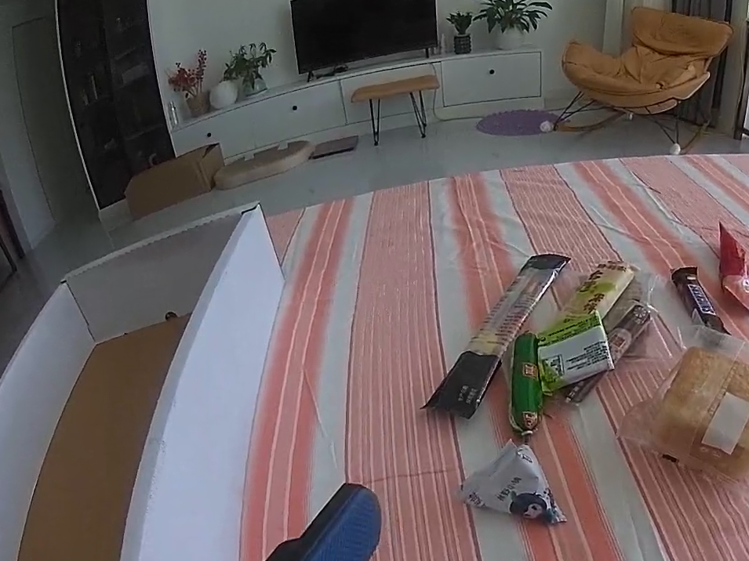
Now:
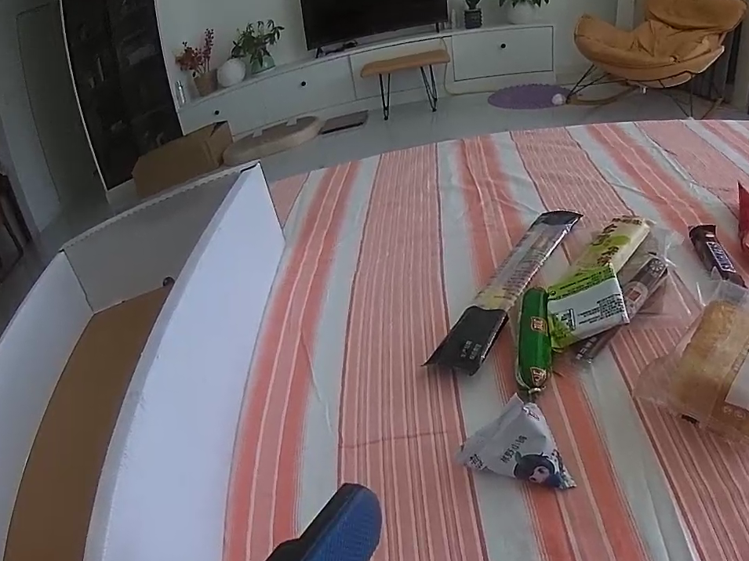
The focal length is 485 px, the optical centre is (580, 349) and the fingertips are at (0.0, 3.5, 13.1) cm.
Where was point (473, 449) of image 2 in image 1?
[472, 488]
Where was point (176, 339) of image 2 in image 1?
[190, 383]
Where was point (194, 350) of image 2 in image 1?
[207, 393]
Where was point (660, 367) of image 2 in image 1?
[644, 409]
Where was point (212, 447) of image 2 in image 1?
[226, 484]
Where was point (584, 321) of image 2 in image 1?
[572, 367]
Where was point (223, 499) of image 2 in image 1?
[236, 533]
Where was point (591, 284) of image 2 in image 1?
[579, 331]
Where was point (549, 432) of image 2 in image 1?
[541, 472]
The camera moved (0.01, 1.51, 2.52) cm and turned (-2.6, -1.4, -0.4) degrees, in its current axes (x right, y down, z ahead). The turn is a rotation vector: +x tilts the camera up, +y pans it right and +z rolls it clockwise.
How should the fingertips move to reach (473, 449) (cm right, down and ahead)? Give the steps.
In image 1: (472, 488)
Lens distortion: too large to triangulate
Depth by eye ≈ 26.4 cm
Right of the camera ≈ -6.0 cm
Down from the camera ≈ 5.6 cm
From the fingertips = (right, down, depth) - fingertips = (-6.0, 5.6, 26.4) - (0.0, 3.5, 13.1) = (-6.0, 2.1, 13.3) cm
Between the fingers? no
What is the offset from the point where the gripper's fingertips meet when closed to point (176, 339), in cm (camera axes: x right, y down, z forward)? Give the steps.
In image 1: (190, 383)
Lens distortion: too large to triangulate
Depth by eye ≈ 21.4 cm
Right of the camera ≈ -24.1 cm
Down from the camera ≈ -0.6 cm
From the fingertips = (right, down, depth) - fingertips = (-24.1, -0.6, 21.4) - (0.0, 3.5, 13.1) = (-24.1, -4.1, 8.3) cm
Between the fingers? no
